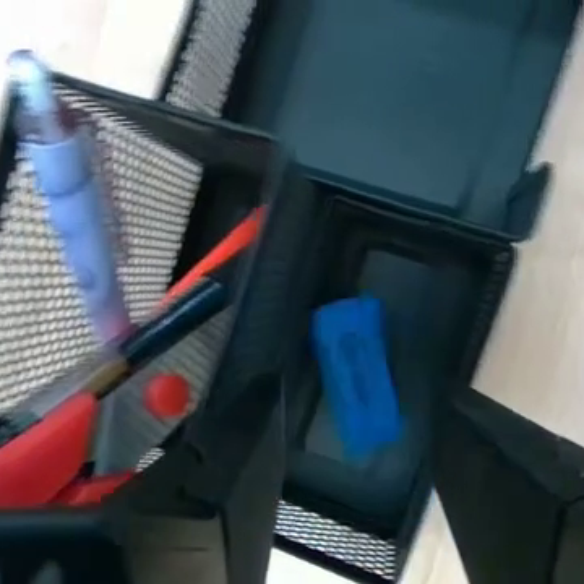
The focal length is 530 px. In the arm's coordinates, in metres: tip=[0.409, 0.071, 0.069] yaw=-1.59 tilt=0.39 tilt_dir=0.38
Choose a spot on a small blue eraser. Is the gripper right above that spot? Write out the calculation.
Small blue eraser: pixel (347, 322)
Going straight down, the gripper lands at: (362, 357)
Error right in the picture ≈ -0.004 m
Error up in the picture ≈ 0.012 m
Picture right, in the arm's axes = (cos(yaw), sin(yaw)) = (cos(-1.59), sin(-1.59)) = (-0.019, -1.000)
Picture up, in the arm's axes = (-sin(yaw), cos(yaw)) = (1.000, -0.019)
Move = error right * picture right + error up * picture up = -0.004 * (-0.019, -1.000) + 0.012 * (1.000, -0.019) = (0.012, 0.004) m
New position = tip + move = (0.409, 0.071) + (0.012, 0.004) = (0.421, 0.075) m
Length of the move = sqrt(0.012^2 + 0.004^2) = 0.013 m
Lined up (within 0.02 m)? 0.013 < 0.02, so yes
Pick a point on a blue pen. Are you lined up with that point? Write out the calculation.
Blue pen: pixel (55, 137)
Going straight down, the gripper lands at: (362, 357)
Error right in the picture ≈ -0.051 m
Error up in the picture ≈ 0.048 m
Picture right, in the arm's axes = (cos(yaw), sin(yaw)) = (cos(-1.59), sin(-1.59)) = (-0.019, -1.000)
Picture up, in the arm's axes = (-sin(yaw), cos(yaw)) = (1.000, -0.019)
Move = error right * picture right + error up * picture up = -0.051 * (-0.019, -1.000) + 0.048 * (1.000, -0.019) = (0.049, 0.050) m
New position = tip + move = (0.409, 0.071) + (0.049, 0.050) = (0.458, 0.121) m
Length of the move = sqrt(0.049^2 + 0.050^2) = 0.070 m
Lined up (within 0.02 m)? 0.070 >= 0.02, so no
